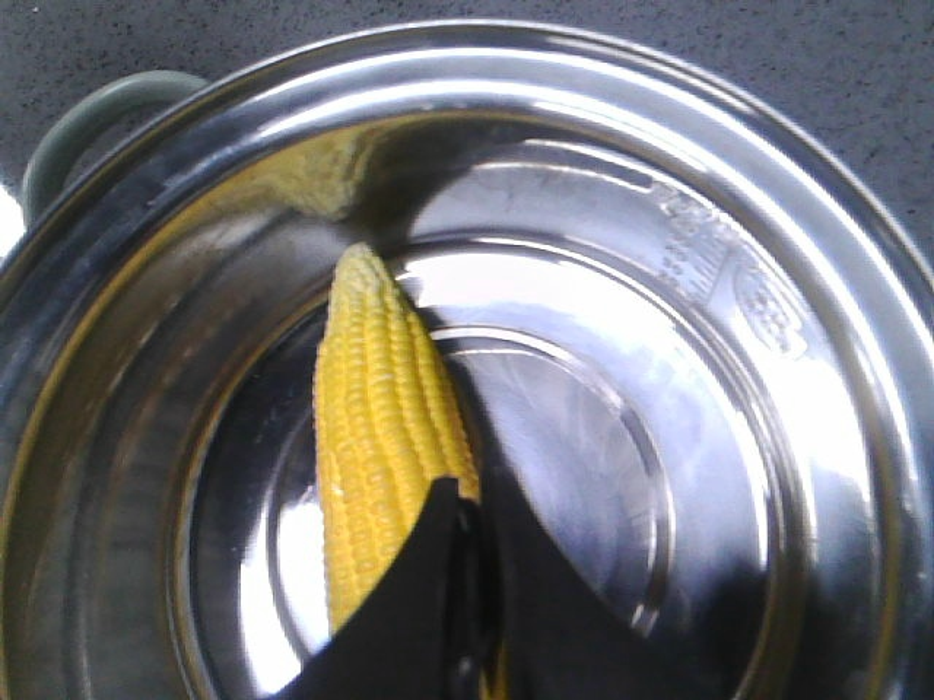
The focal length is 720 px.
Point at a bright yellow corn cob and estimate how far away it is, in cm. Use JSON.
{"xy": [387, 419], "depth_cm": 18.1}
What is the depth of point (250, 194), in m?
0.20
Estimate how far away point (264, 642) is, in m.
0.22
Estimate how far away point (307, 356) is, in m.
0.24
